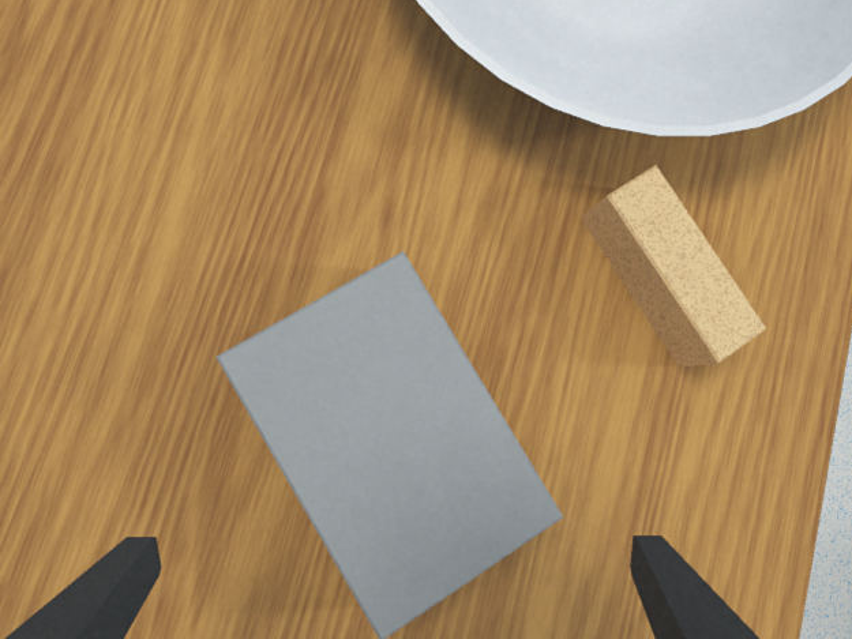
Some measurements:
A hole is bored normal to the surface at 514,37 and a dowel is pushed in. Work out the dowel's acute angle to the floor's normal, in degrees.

Approximately 31 deg

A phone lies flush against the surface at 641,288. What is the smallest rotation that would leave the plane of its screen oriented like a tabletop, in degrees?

Approximately 90 deg

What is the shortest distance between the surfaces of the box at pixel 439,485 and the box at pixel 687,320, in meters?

Approximately 0.064 meters

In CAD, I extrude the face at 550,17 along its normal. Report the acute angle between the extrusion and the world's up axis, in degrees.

Approximately 1 deg

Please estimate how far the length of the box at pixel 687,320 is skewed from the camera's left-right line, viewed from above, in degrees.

Approximately 57 deg

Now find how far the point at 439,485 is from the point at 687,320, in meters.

Approximately 0.090 meters

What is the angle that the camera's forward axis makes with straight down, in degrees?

Approximately 9 deg

